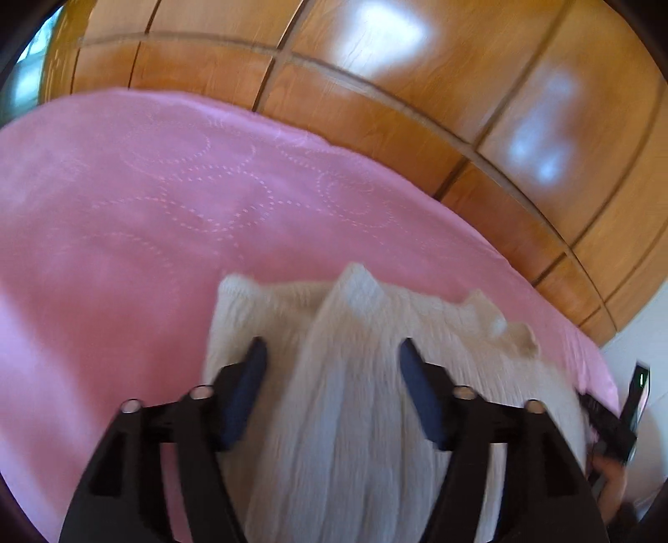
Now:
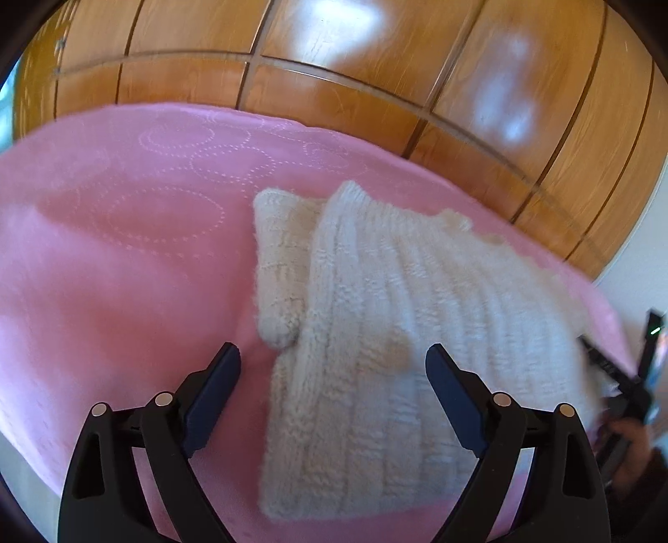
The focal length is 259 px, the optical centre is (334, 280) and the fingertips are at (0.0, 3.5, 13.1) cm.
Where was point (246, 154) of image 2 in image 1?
[239, 184]
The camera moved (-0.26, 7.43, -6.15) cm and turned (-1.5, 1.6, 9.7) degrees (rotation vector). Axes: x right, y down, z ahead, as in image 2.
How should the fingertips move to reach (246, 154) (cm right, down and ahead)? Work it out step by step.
In image 1: (239, 184)
Lens distortion: too large to triangulate
Depth by eye: about 27.7 cm
Right of the camera: about -10.8 cm
Down from the camera: about -15.4 cm
From the fingertips = (right, down, depth) - fingertips = (-10.8, -15.4, 27.7) - (0.0, 3.5, 13.1) = (-10.8, -18.9, 14.6) cm
Between the fingers? no
